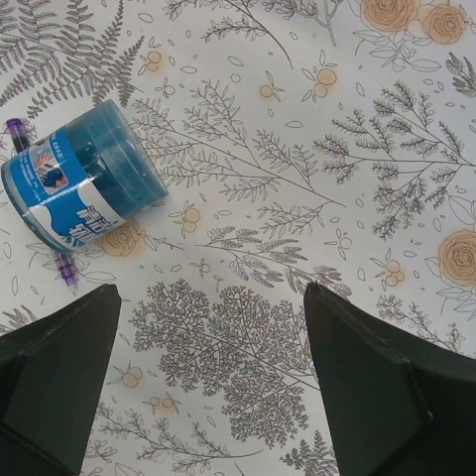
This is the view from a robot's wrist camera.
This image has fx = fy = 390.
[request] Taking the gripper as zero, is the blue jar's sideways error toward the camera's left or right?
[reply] left
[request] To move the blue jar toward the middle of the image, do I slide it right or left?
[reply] right
